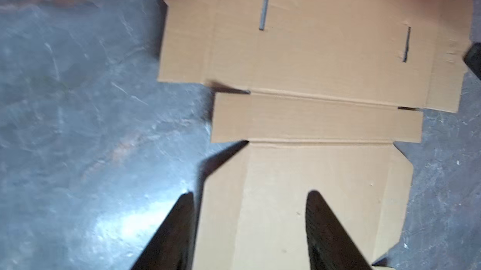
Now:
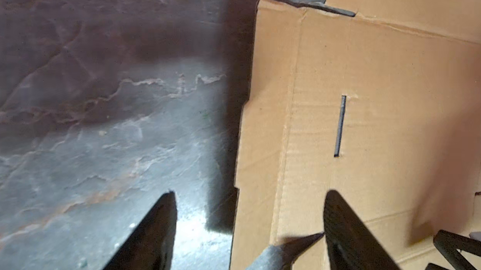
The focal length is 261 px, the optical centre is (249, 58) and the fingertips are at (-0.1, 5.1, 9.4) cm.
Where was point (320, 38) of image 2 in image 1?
out of view
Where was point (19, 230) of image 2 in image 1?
[0, 5]
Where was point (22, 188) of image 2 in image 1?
out of view
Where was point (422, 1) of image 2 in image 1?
out of view
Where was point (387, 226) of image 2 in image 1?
[308, 106]
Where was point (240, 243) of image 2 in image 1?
[169, 56]
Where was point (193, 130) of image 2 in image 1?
out of view
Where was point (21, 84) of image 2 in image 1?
out of view
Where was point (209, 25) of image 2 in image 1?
out of view
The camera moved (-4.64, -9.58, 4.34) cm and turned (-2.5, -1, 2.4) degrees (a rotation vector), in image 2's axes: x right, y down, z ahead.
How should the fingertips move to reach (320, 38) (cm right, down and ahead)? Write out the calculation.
Match in image 1: out of view, so can't triangulate
Depth ≈ 16.2 cm
Right of the camera = (x − centre x) × depth ÷ focal length = (320 − 249) × 16.2 ÷ 261 = 4.4 cm
Down from the camera = (y − centre y) × depth ÷ focal length = (38 − 58) × 16.2 ÷ 261 = -1.2 cm
From the fingertips = (right, down, depth) − fingertips = (4.4, -1.2, 16.2) − (-0.1, 5.1, 9.4) = (4.5, -6.3, 6.8) cm
Between the fingers? no
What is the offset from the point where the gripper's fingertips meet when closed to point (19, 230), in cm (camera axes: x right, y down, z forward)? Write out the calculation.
Match in image 1: (0, 5)
Lens distortion: small
Without the rotation = (0, 5) rotated by (2.5, 1, -2.4) degrees = (4, 4)
Disparity in y = 4 − 230 = -226 px
Pixels from centre = 4 − 58 = -54 px
Depth = (focal length × move down − pixels from centre × move ahead) ÷ disparity = (261 × (-9.58) − (-54) × 4.34) ÷ (-226) = (-2500.38 − (-234.36)) ÷ (-226) = -2266.02 ÷ (-226) = 10.0 cm
Right of the camera ≈ -8.9 cm
Down from the camera ≈ 6.2 cm
From the fingertips = (right, down, depth) − fingertips = (-8.9, 6.2, 10.0) − (-0.1, 5.1, 9.4) = (-8.8, 1.1, 0.6) cm
Between the fingers? no
